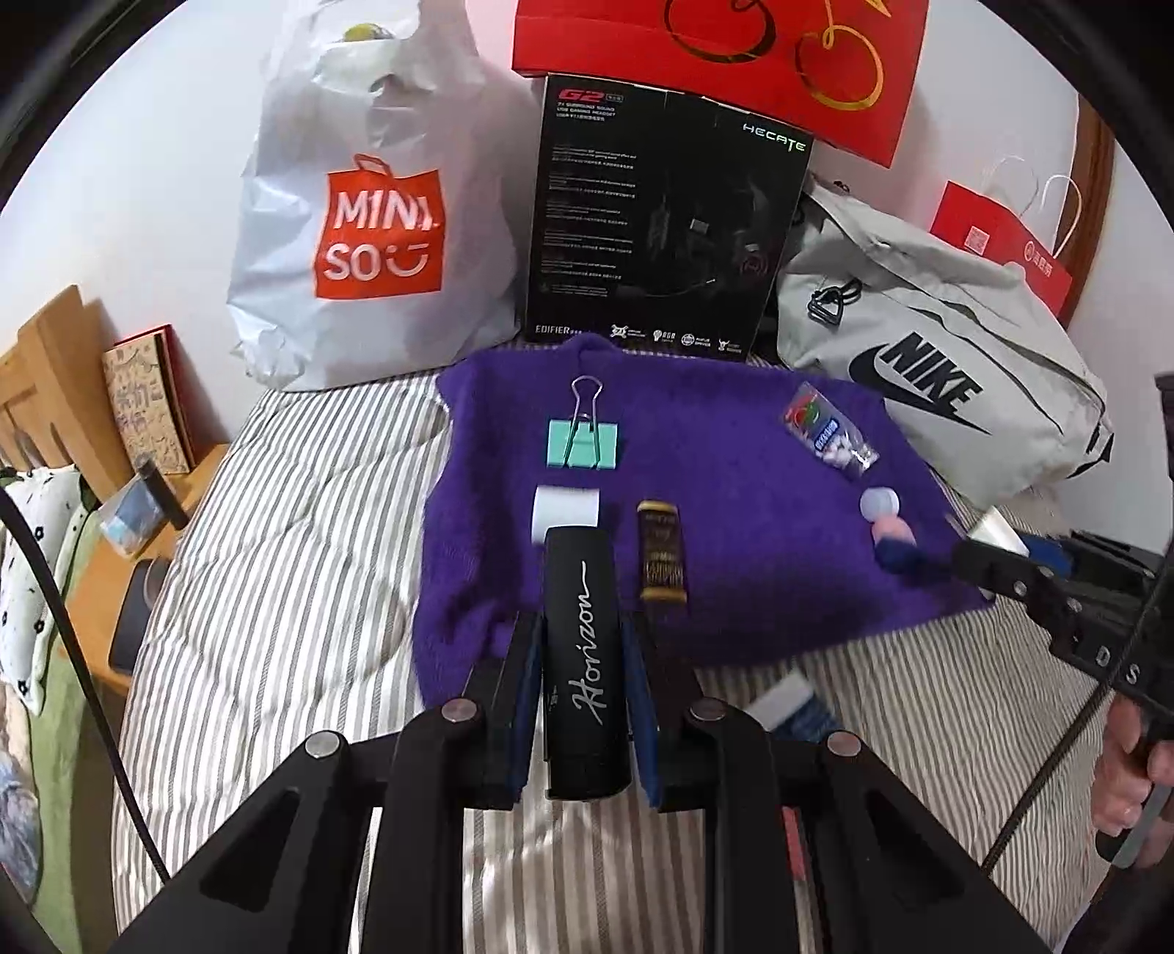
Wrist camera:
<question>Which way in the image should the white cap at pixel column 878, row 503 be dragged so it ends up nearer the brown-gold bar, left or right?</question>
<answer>left</answer>
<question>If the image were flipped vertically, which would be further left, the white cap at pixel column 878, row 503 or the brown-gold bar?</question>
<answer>the brown-gold bar</answer>
